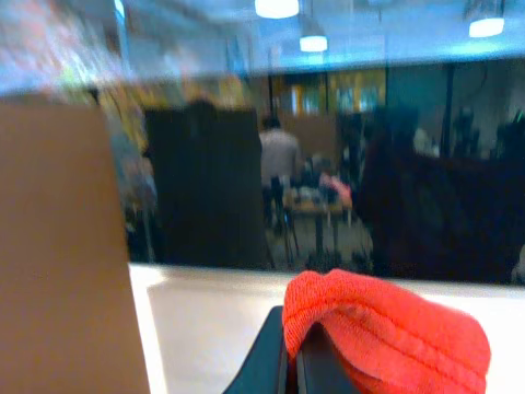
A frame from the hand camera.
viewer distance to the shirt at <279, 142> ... 793 mm
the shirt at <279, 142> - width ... 88 mm
